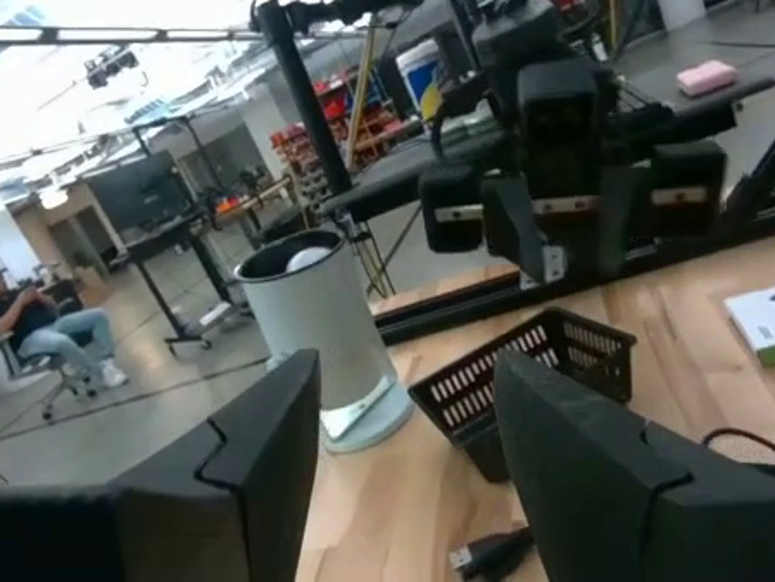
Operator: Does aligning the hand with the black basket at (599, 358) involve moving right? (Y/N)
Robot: Y
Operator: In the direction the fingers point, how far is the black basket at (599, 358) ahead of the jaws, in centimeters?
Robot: 29.0
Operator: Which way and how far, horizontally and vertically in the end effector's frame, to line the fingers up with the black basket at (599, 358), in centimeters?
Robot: right by 17.6; down by 15.3
